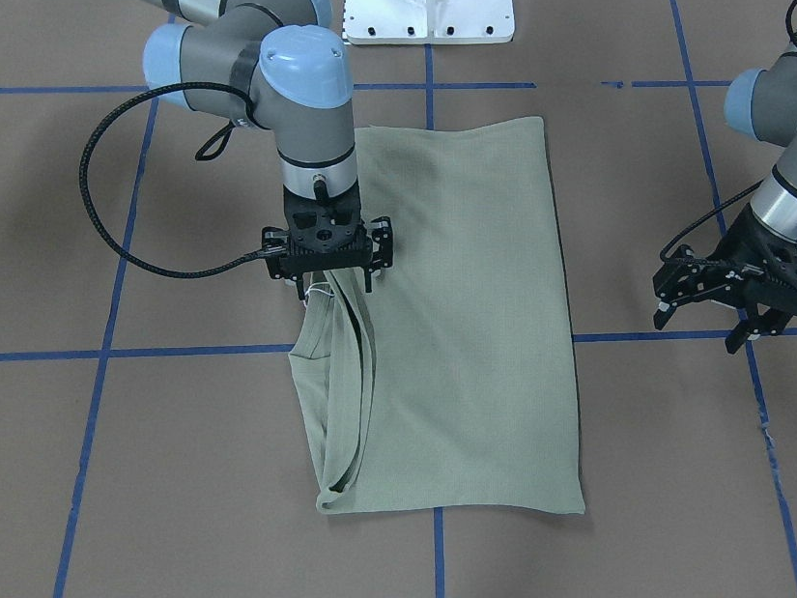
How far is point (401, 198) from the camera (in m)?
0.91
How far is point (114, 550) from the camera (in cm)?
72.3
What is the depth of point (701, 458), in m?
0.79
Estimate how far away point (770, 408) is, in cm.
81.7
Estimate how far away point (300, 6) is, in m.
0.70
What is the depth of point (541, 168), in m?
0.92
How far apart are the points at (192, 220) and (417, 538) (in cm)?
49.9
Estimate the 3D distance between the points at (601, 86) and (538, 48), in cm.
11.6
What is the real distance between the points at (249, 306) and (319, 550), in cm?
30.4
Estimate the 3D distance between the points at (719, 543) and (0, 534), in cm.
79.2
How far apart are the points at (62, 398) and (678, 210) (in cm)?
81.6
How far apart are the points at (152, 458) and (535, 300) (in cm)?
48.7
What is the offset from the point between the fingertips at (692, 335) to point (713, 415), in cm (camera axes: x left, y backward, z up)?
-4.1, -4.7, -10.3
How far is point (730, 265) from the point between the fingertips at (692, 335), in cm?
12.4
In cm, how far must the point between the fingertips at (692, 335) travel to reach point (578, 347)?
14.2
